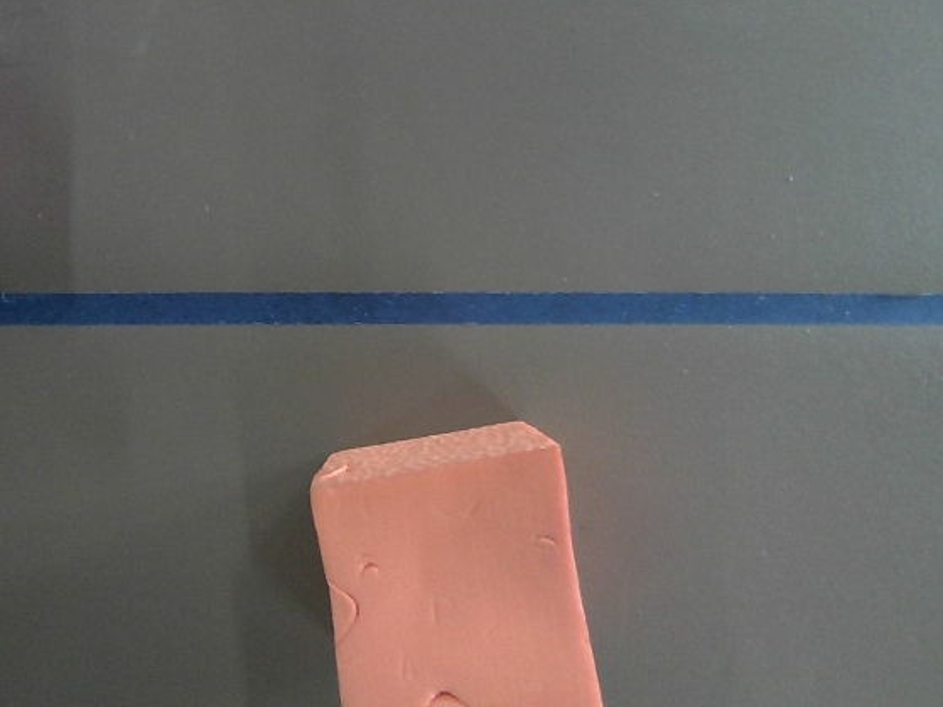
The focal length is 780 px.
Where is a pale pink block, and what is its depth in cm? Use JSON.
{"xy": [444, 528], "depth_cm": 17.6}
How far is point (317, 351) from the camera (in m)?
0.239
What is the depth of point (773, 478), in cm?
24.2
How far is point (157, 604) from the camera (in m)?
0.233
